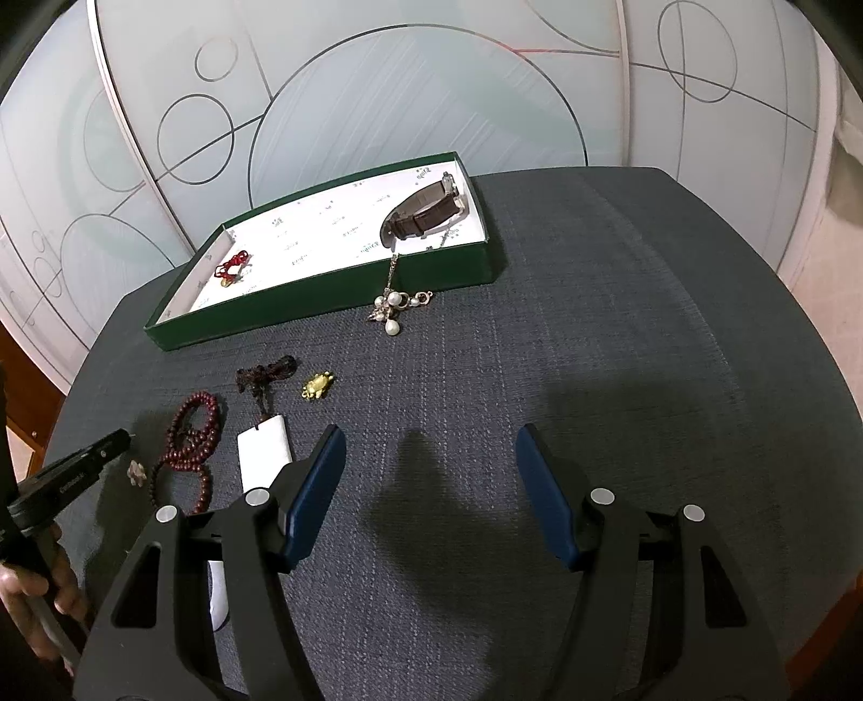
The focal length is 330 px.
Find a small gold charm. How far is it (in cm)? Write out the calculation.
Position in the image: (317, 386)
Edges: (304, 399), (331, 372)
Size in pixels = sqrt((331 - 304)^2 + (399 - 372)^2) = 38 px
Physical size: about 2.3 cm
Distance from the camera = focal length * physical size / size in pixels = 330 * 2.3 / 38 = 20.0 cm
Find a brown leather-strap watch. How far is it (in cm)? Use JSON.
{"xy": [424, 213], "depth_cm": 26.3}
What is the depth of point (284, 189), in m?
0.41
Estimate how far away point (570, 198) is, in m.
0.29
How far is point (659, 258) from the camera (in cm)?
21.3
